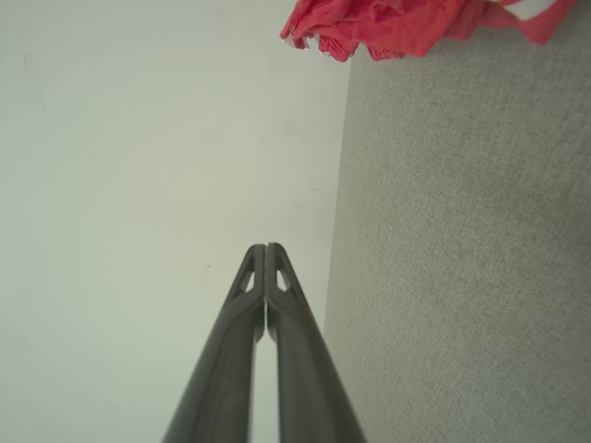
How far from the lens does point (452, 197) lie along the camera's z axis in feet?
0.671

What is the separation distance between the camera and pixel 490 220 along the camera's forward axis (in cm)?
17.5

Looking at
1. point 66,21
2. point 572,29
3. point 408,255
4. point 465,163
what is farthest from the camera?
point 66,21

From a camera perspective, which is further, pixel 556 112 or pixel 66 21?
pixel 66 21

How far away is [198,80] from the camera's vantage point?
18.80 inches

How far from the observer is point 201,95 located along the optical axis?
485mm

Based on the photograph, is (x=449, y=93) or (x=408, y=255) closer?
(x=449, y=93)

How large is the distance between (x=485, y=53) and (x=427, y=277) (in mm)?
146

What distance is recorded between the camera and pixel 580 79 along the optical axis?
131 mm

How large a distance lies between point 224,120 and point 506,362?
47.9 cm

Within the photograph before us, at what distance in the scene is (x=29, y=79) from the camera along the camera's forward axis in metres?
0.430

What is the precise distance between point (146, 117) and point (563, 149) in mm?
511

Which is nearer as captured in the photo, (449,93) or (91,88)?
(449,93)

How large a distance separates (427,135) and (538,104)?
8.8 centimetres

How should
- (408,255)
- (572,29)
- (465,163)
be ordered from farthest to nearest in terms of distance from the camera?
(408,255), (465,163), (572,29)

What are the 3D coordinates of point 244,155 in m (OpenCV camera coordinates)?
(-0.088, -0.114, 0.525)

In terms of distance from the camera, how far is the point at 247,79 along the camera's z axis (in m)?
0.489

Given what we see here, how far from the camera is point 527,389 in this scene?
149 millimetres

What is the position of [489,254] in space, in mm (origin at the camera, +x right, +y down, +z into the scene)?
(110, 19, 174)

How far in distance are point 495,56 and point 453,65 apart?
1.40 inches

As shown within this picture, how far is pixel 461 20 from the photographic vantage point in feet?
0.421

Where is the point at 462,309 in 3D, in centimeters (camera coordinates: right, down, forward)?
(10.6, 5.6, 19.2)

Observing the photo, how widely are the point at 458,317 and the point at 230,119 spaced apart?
0.441m
